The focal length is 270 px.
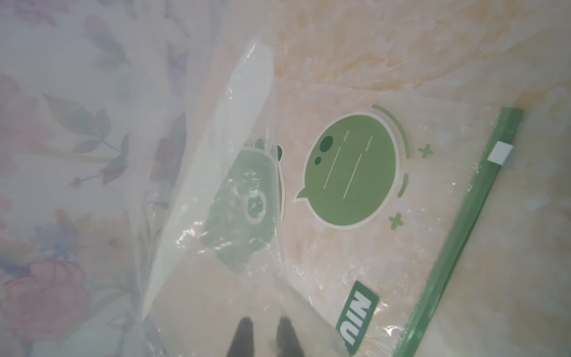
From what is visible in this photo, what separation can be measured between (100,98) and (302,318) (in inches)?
18.04

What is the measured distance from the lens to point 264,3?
41.9 cm

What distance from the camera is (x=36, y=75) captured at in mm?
380

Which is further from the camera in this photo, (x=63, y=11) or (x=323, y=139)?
(x=63, y=11)

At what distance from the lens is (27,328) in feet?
1.48

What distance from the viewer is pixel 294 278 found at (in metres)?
0.30

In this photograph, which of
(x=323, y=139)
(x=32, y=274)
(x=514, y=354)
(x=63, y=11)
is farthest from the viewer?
(x=32, y=274)

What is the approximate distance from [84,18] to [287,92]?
1.130 ft

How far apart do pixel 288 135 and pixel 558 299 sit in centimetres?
26.4

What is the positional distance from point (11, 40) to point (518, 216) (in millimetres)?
602

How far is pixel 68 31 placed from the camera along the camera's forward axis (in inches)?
15.48

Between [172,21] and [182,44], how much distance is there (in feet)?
0.12

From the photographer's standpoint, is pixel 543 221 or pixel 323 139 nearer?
pixel 543 221

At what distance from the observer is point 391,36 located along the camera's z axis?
27.2 centimetres

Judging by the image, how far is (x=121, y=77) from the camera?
0.46 metres

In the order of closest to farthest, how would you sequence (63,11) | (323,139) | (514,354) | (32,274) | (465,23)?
(514,354), (465,23), (323,139), (63,11), (32,274)

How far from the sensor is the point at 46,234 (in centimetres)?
43.7

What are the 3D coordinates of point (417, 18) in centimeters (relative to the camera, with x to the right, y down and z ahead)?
(12.0, -13.7, 25.8)

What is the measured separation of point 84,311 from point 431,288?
0.62 m

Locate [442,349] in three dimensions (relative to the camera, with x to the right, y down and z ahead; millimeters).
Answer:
(116, 119, 204)

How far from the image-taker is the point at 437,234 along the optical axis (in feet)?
0.72

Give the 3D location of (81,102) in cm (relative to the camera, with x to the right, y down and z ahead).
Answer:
(-34.0, -11.8, 42.6)

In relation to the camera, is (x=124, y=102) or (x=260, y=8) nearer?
(x=260, y=8)
